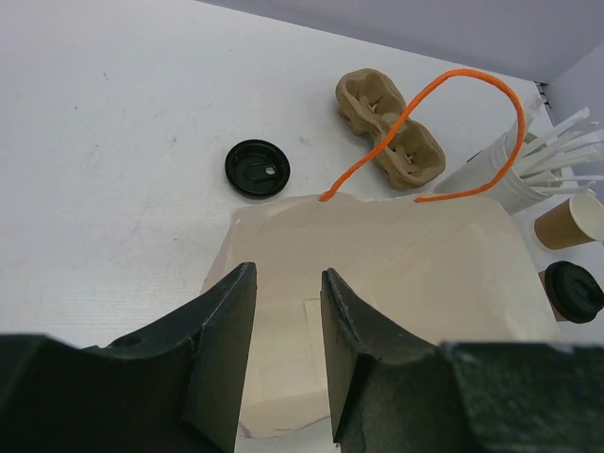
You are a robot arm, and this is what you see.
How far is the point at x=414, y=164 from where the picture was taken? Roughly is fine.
That's 61 centimeters.

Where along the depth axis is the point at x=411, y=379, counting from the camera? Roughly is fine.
It's roughly 4 centimeters from the lens.

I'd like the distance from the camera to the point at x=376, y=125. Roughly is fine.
It's roughly 57 centimeters from the lens.

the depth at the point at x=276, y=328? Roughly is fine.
46 centimeters or so.

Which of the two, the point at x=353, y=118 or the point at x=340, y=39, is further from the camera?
The point at x=340, y=39 is more distant.

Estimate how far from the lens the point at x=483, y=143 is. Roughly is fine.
It's 73 centimeters away.

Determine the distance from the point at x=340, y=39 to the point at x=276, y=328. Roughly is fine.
Estimated: 56 centimeters.

